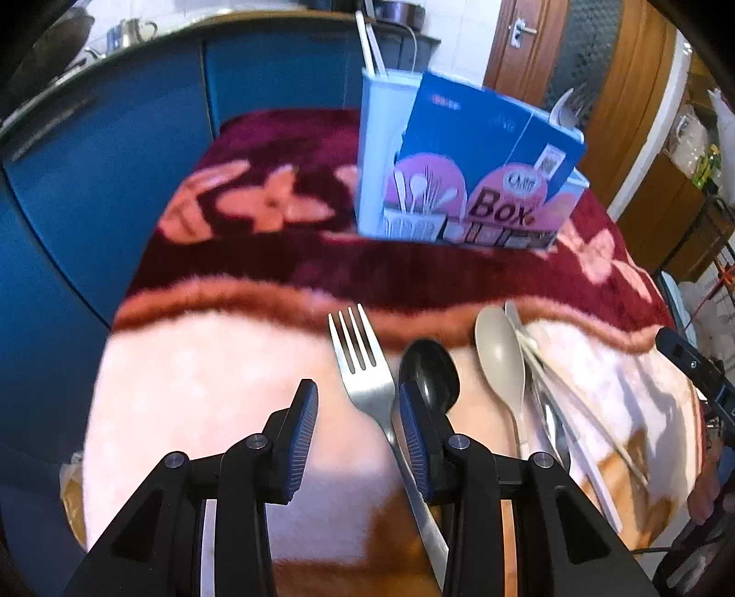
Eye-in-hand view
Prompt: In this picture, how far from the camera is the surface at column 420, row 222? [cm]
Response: Maybe 18.5 centimeters.

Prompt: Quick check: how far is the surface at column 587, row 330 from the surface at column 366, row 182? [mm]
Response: They're about 198 millimeters apart.

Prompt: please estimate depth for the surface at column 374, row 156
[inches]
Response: That's 6.0 inches.

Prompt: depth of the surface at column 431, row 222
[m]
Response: It's 0.184 meters away.

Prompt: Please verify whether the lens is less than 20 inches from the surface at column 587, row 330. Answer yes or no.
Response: yes

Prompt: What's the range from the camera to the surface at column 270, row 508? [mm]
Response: Depth: 100 millimeters.

